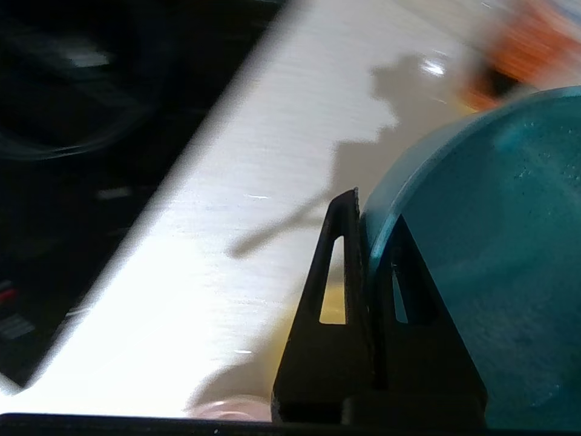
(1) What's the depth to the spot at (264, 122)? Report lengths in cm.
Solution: 37.3 cm
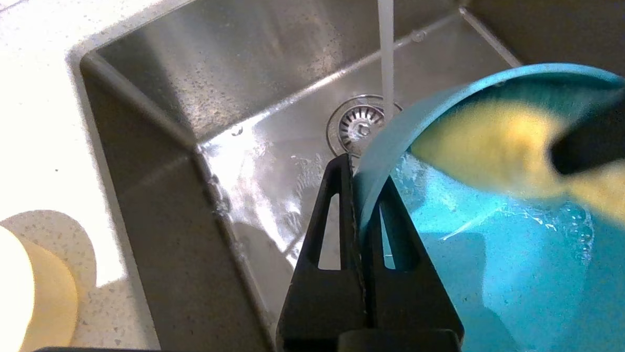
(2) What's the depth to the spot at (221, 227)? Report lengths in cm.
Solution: 46.3 cm
